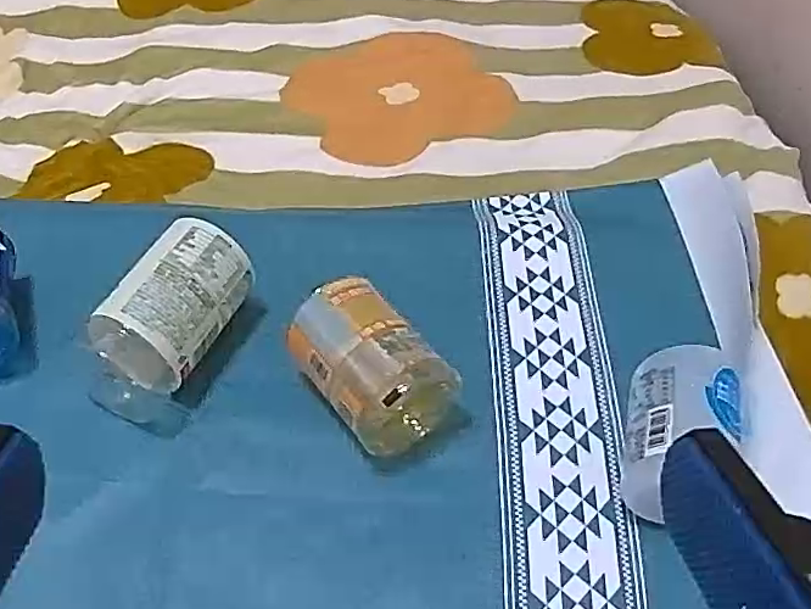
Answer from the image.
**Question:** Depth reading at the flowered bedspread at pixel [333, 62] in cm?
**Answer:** 99.4 cm

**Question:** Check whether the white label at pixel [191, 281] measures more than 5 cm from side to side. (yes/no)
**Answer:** Yes

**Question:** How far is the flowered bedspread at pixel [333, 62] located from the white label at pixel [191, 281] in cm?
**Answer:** 64.6 cm

